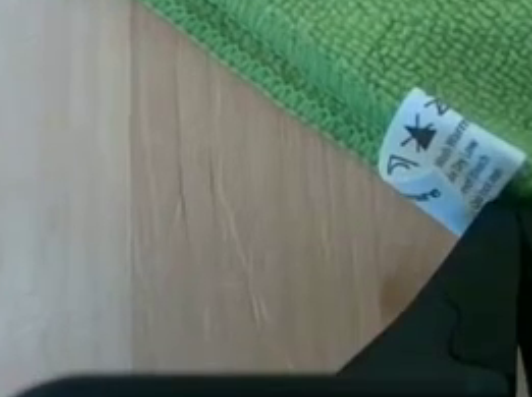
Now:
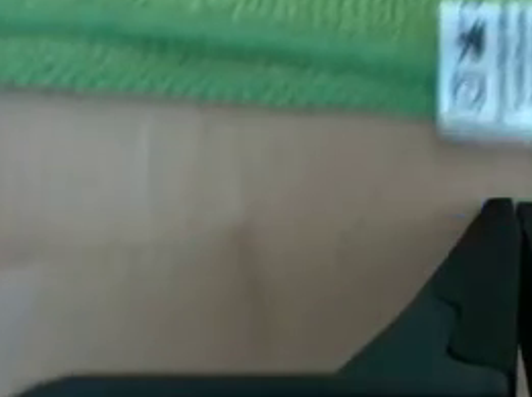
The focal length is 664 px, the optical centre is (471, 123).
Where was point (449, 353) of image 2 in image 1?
on the gripper
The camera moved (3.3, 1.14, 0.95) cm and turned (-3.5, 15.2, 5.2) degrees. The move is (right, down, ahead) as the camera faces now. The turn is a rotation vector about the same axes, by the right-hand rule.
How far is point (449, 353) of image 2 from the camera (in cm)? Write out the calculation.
In image 1: it moves with the camera, so can't triangulate
Estimated depth ~ 6.0 cm
